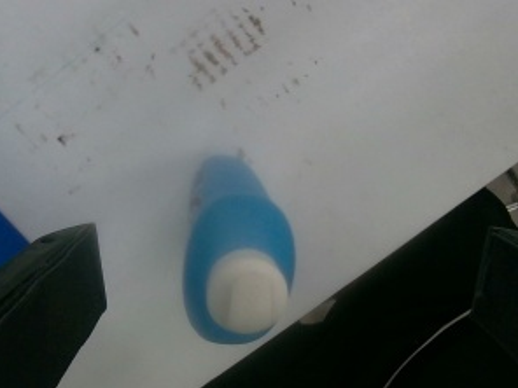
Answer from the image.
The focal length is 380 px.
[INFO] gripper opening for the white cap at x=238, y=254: 0.032 meters
